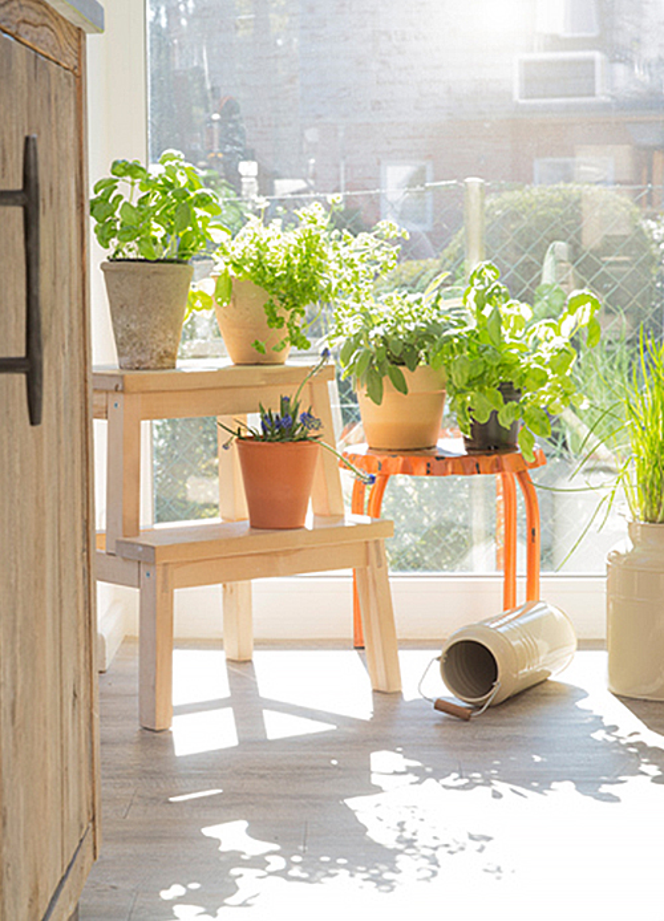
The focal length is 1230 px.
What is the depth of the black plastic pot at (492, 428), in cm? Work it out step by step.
Opposite edges: (501, 382), (501, 451)
True span ≈ 15.7 cm
Span in the image = 451 - 382 = 69 px
Distance = focal length * true span / span in the image = 1230 * 15.7 / 69 = 279.9 cm
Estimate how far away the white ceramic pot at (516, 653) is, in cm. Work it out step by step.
Opposite edges: (442, 681), (573, 629)
True span ≈ 30.0 cm
Span in the image = sqrt((573 - 442)^2 + (681 - 629)^2) = 141 px
Distance = focal length * true span / span in the image = 1230 * 30.0 / 141 = 261.7 cm
